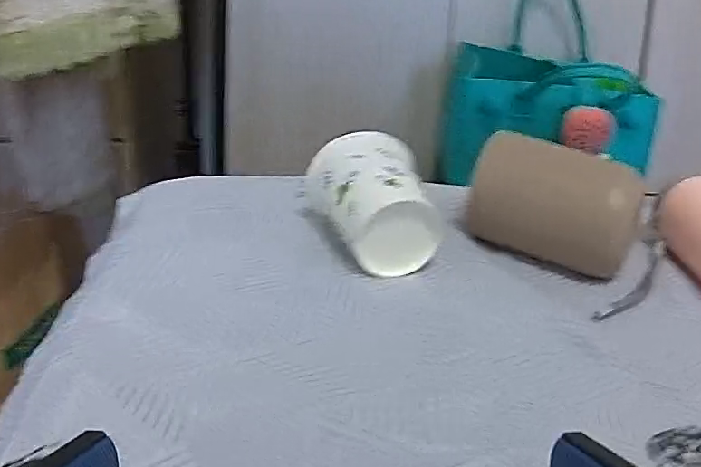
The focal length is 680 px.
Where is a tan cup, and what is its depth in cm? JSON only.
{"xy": [553, 214], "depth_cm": 39.9}
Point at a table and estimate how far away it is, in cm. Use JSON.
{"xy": [319, 391], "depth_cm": 29.5}
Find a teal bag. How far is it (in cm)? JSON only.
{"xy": [546, 109], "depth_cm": 83.5}
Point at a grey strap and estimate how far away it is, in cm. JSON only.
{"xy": [638, 293], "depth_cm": 40.0}
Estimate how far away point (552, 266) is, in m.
0.425
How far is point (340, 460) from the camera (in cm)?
25.6
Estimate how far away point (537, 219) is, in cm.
40.4
